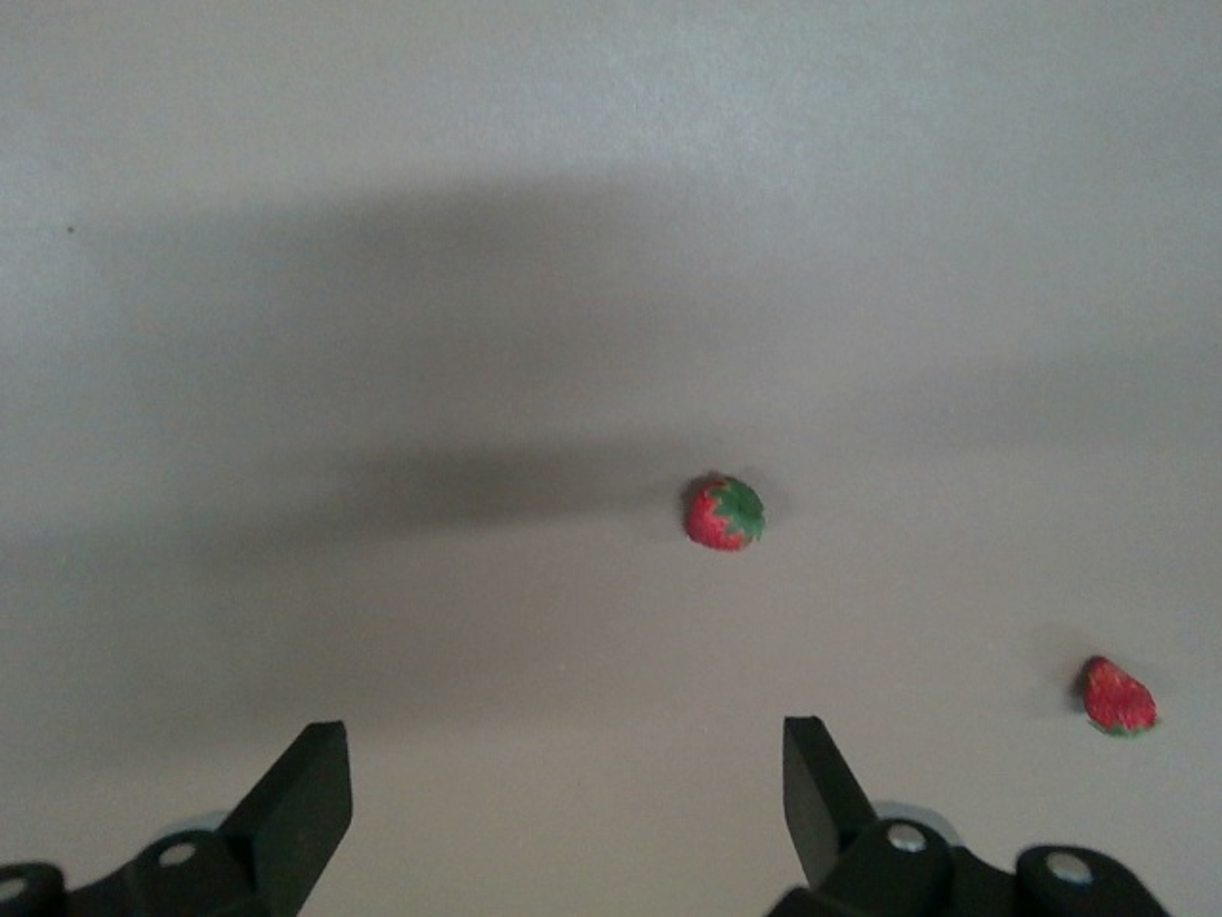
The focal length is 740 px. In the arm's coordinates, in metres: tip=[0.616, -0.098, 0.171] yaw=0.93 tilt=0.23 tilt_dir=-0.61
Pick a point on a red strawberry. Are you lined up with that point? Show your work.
Red strawberry: pixel (722, 520)
Spot straight below the gripper: (583, 456)
Error right in the picture ~ 0.061 m
Error up in the picture ~ -0.025 m
Picture right, in the arm's axes = (cos(yaw), sin(yaw)) = (cos(0.93), sin(0.93)) = (0.598, 0.802)
Picture up, in the arm's axes = (-sin(yaw), cos(yaw)) = (-0.802, 0.598)
Move = error right * picture right + error up * picture up = 0.061 * (0.598, 0.802) + (-0.025) * (-0.802, 0.598) = (0.057, 0.034) m
Target = tip + move = (0.616, -0.098) + (0.057, 0.034) = (0.673, -0.064) m
Length of the move = sqrt(0.057**2 + 0.034**2) = 0.066 m
Lined up (within 0.02 m)? 0.066 >= 0.02, so no
